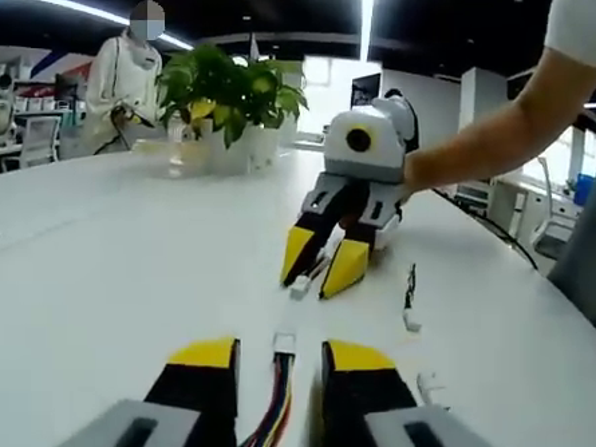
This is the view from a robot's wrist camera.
What's the distance to the spot at (319, 364) from the camera position? Round it.
~13 centimetres
The plant at (224, 91) is how far from the camera? Round it.
~54 centimetres
Need depth of the spot at (288, 78) from the camera. Round it.
~62 centimetres
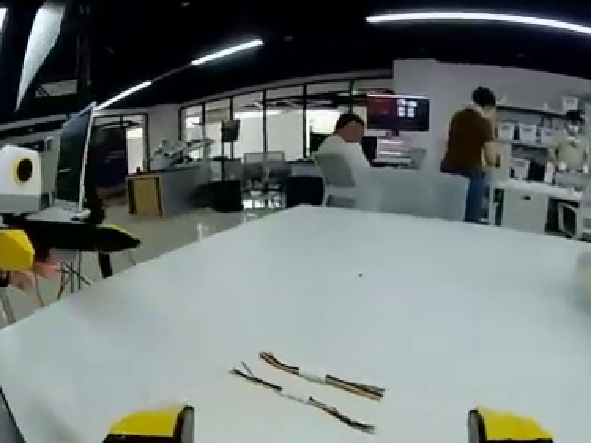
What's the distance to the spot at (163, 311) from the camera position? Round it.
~51 centimetres
The spot at (435, 145) is how far from the camera? Round it.
~500 centimetres
Need depth of the spot at (68, 167) from the camera. Round it.
~72 centimetres
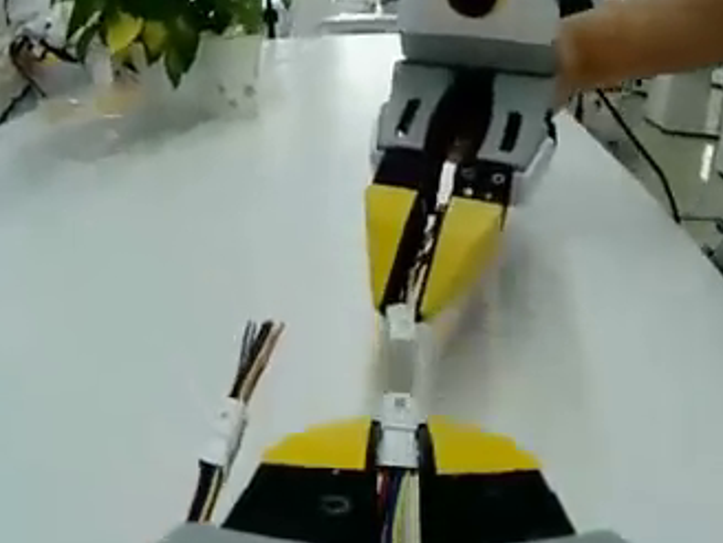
What's the distance to the table at (14, 296) from the camera position? Round it.
~27 centimetres
The spot at (490, 360) is how far from the camera? Round it.
~21 centimetres
Need depth of the spot at (516, 261) from the camera. Round it.
~28 centimetres
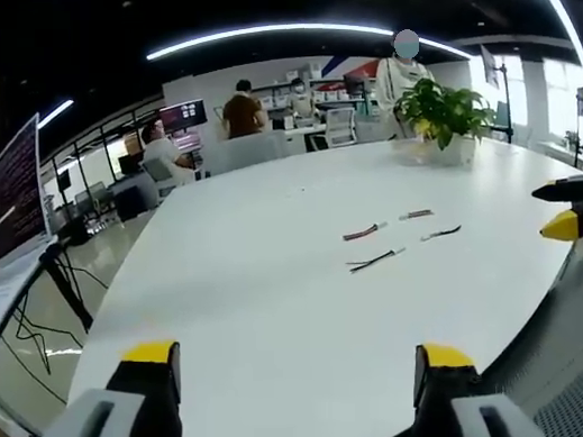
What's the distance to the potted plant at (443, 114) from the camera position? Round it.
~63 centimetres
The spot at (316, 200) is how far from the camera? Round it.
~59 centimetres
Need depth of the white table at (247, 306) from the camera. Round it.
~29 centimetres
